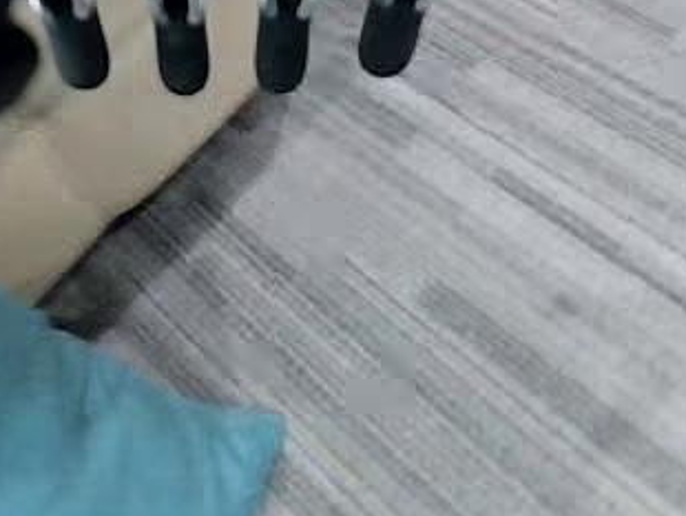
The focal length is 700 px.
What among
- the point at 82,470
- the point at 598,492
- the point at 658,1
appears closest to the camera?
the point at 82,470

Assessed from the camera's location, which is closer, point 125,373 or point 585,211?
point 125,373

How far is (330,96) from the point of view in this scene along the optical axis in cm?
72.6

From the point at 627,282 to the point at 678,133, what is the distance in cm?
15.9

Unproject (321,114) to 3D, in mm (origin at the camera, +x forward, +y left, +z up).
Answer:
(718, 22, 149)

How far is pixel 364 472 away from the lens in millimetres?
577

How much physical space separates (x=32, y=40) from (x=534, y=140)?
2.201ft

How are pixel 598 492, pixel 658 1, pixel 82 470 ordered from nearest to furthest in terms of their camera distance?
1. pixel 82 470
2. pixel 598 492
3. pixel 658 1

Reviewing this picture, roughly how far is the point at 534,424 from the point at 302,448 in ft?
0.600

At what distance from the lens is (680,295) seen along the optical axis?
2.053 feet

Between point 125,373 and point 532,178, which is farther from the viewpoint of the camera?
point 532,178

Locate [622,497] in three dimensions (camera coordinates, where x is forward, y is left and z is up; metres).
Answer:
(0.569, -0.201, -0.173)

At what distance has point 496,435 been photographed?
1.923ft

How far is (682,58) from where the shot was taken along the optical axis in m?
0.718

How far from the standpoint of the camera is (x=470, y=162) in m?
0.684

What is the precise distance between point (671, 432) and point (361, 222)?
0.953ft

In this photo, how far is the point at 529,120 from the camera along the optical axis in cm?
70.0

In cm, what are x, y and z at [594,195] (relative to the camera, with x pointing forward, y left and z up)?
(66.5, -22.1, 5.8)

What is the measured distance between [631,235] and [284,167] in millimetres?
315

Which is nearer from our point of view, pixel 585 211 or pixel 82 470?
pixel 82 470

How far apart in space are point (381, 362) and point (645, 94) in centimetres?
36.4

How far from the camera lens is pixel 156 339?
626mm

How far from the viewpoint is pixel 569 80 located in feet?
2.350
